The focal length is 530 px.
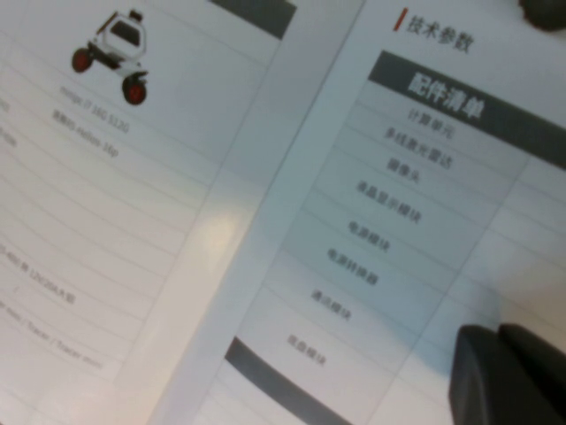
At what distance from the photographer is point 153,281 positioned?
15.5 centimetres

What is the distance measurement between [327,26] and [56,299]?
109mm

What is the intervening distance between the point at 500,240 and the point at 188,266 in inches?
3.21

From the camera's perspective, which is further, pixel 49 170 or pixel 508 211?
pixel 49 170

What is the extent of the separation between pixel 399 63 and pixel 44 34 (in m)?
0.101

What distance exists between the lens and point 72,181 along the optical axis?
0.156 metres

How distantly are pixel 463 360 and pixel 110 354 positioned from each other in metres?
0.102

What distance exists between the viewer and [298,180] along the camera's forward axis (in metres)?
0.135

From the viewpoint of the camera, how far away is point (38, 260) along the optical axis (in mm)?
161

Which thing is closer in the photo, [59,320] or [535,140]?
[535,140]

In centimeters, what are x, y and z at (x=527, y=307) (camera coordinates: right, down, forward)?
(5.3, 1.8, 11.5)

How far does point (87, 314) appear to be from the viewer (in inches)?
6.21

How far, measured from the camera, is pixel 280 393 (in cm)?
14.1

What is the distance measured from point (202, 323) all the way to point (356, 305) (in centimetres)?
4.9

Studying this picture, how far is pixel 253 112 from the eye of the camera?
14.0 centimetres

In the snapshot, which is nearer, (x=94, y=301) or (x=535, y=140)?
(x=535, y=140)

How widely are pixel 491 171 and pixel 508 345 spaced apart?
3.7 centimetres

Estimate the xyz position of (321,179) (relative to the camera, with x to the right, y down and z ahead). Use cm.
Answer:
(1.0, -1.1, 13.2)

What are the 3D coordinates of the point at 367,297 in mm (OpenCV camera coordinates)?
(20, 17, 127)

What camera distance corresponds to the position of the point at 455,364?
118 mm

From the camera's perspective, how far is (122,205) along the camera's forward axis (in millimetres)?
153
